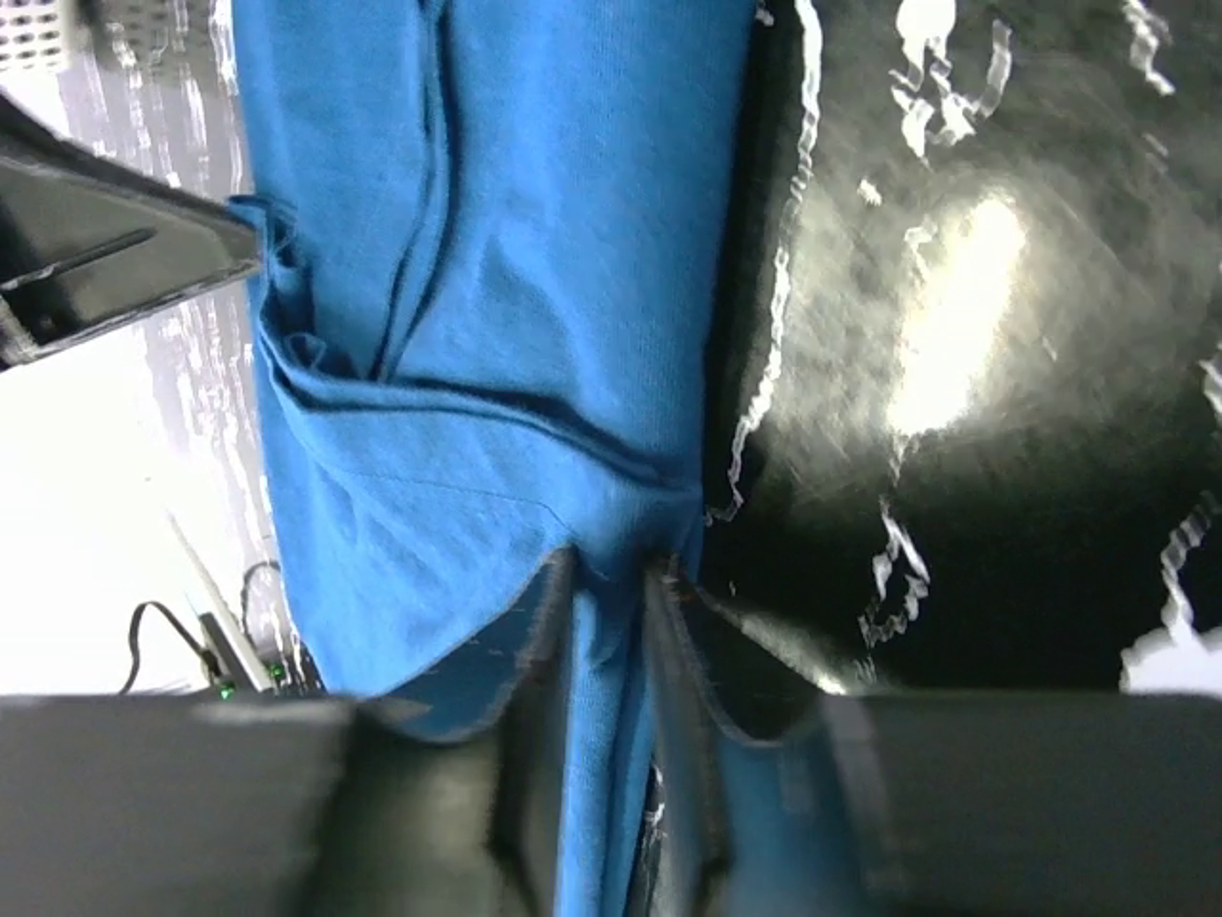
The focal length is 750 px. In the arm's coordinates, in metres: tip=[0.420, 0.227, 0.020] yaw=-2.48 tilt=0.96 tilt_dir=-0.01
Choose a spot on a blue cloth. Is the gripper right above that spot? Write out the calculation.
Blue cloth: pixel (485, 205)
Spot straight below the gripper: (609, 564)
Error right in the image ≈ -0.043 m
Error up in the image ≈ 0.067 m
Image right, in the arm's axes = (cos(yaw), sin(yaw)) = (cos(-2.48), sin(-2.48)) = (-0.789, -0.614)
Image up, in the arm's axes = (-sin(yaw), cos(yaw)) = (0.614, -0.789)
Move = error right × image right + error up × image up = -0.043 × (-0.789, -0.614) + 0.067 × (0.614, -0.789) = (0.075, -0.026) m
Goal = tip + move = (0.420, 0.227) + (0.075, -0.026) = (0.495, 0.201) m
Distance to move = √(0.075² + (-0.026)²) = 0.079 m
Lined up (within 0.02 m)? 0.079 ≥ 0.02, so no
